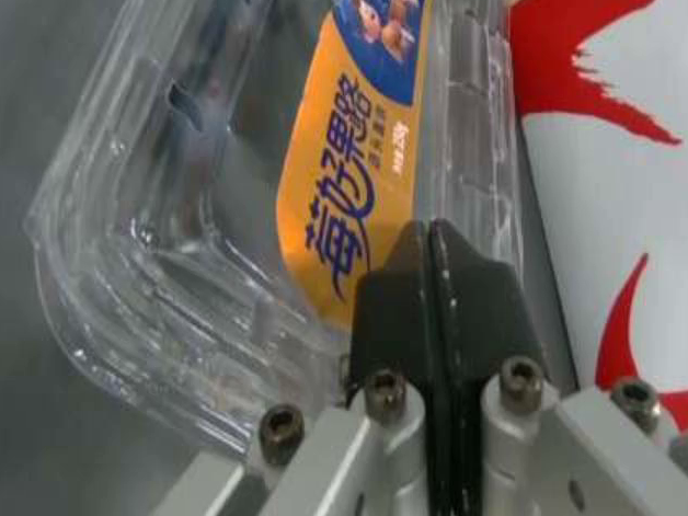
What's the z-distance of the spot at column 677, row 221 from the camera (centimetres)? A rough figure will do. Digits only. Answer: 25
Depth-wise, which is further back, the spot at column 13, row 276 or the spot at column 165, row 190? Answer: spot at column 165, row 190
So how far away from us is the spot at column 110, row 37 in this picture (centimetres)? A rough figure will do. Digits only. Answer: 13
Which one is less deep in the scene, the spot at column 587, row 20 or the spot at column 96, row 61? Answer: spot at column 96, row 61
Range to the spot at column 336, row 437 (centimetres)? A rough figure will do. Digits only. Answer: 8
